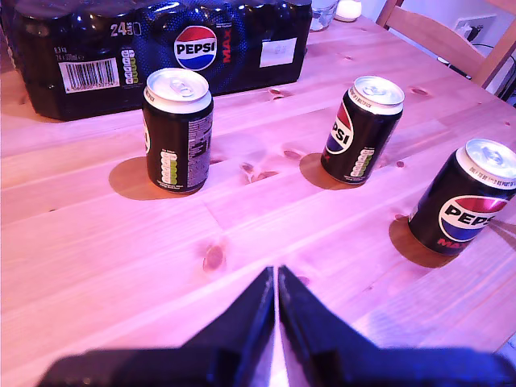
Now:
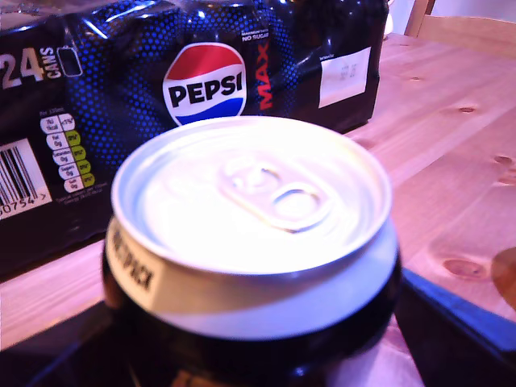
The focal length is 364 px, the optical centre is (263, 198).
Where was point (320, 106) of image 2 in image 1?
[260, 66]
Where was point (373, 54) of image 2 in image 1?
[299, 41]
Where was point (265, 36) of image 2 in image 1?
[229, 26]
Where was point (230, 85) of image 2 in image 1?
[207, 47]
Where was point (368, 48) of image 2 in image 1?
[295, 38]
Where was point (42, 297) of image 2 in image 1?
[110, 125]
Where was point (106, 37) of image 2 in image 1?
[153, 19]
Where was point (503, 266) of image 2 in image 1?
[309, 157]
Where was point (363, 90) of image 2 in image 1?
[291, 61]
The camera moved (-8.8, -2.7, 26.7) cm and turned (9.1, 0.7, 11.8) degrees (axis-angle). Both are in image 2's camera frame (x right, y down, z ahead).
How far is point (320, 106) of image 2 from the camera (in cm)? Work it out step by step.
Match in image 1: (260, 66)
Lens distortion: small
Corrected for the turn = (260, 66) rotated by (-9.1, -0.7, -11.8) degrees = (236, 132)
Disparity in x = 236 - 320 = -84 px
Pixels from centre = 236 - 263 = -27 px
Depth = (focal length · move right - pixels from centre · move ahead) / disparity = (364 · (-8.8) - (-27) · 26.7) / (-84) = (-3203.2 - (-720.9)) / (-84) = -2482.3 / (-84) = 29.6 cm
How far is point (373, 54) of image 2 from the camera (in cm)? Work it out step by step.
Match in image 1: (299, 41)
Lens distortion: small
Corrected for the turn = (299, 41) rotated by (-9.1, -0.7, -11.8) degrees = (267, 102)
Disparity in x = 267 - 373 = -106 px
Pixels from centre = 267 - 263 = 4 px
Depth = (focal length · move right - pixels from centre · move ahead) / disparity = (364 · (-8.8) - 4 · 26.7) / (-106) = (-3203.2 - 106.8) / (-106) = -3310 / (-106) = 31.2 cm
